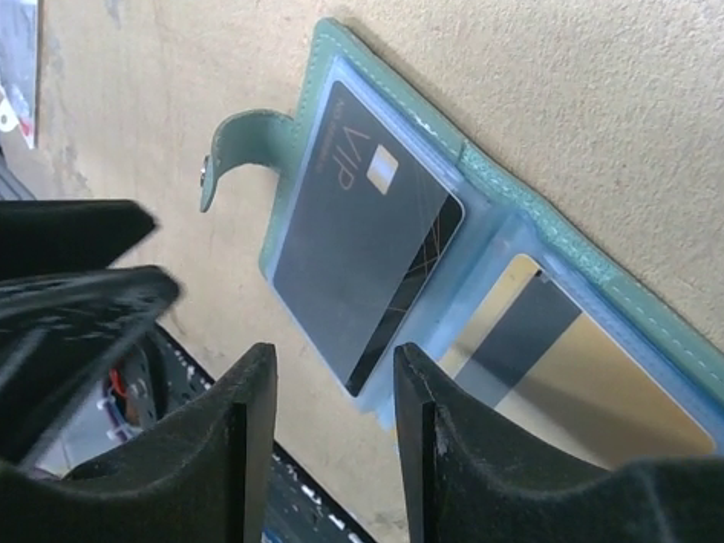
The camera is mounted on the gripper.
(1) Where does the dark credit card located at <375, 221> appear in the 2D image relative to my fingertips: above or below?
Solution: above
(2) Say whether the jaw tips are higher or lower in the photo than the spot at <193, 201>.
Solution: lower
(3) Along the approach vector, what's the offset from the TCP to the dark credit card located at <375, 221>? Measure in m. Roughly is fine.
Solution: 0.04
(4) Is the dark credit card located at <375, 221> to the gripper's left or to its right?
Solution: right
